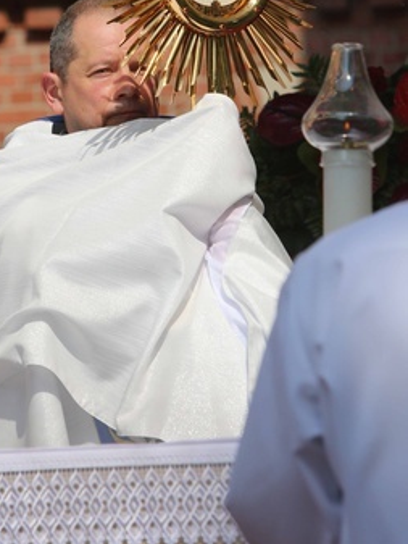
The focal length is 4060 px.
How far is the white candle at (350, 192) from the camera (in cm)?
559.8
